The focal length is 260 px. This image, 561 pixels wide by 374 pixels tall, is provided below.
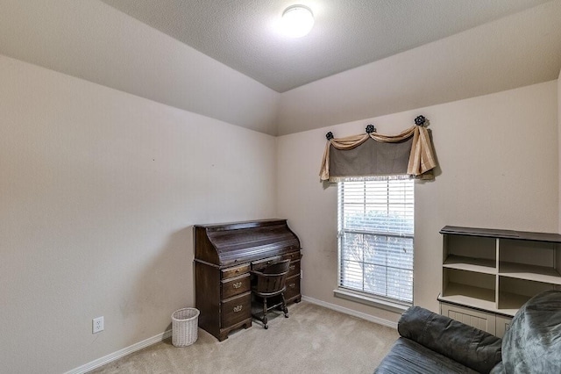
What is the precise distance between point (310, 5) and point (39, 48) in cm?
201

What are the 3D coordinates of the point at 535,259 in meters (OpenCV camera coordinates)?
(2.17, 0.62, 2.20)

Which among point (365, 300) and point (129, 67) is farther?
point (365, 300)

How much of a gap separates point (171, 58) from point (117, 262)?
76.0 inches

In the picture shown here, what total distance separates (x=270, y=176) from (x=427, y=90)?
7.57 feet

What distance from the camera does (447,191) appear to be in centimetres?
262

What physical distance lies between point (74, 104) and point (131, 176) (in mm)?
745

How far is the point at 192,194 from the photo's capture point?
3.01 metres

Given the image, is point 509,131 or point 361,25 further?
point 509,131

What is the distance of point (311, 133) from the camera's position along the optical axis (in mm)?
3656

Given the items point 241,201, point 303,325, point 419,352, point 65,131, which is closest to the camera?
point 419,352

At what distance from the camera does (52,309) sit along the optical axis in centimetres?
206

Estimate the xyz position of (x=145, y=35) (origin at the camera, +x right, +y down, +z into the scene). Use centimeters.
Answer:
(-108, -121, 207)

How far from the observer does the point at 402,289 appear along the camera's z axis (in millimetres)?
2938

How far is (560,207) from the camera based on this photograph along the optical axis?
2094mm

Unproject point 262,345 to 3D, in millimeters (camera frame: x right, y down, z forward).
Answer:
(-178, 1564, 2555)

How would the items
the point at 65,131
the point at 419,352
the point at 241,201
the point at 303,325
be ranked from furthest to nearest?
the point at 241,201 > the point at 303,325 > the point at 65,131 > the point at 419,352

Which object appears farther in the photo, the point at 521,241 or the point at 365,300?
the point at 365,300

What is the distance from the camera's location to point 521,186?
7.46 ft

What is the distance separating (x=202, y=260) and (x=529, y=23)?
347 centimetres

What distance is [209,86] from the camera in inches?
109

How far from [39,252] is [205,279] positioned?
143cm

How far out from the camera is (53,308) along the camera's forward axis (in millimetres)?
2064
